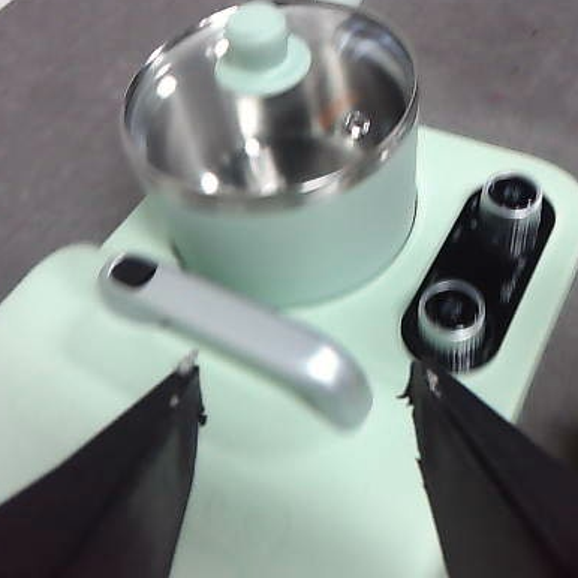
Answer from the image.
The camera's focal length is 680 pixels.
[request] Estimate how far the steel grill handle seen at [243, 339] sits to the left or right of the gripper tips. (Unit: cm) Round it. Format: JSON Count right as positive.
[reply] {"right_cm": -3}
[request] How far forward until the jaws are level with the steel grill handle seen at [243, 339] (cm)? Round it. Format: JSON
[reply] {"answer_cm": 15}
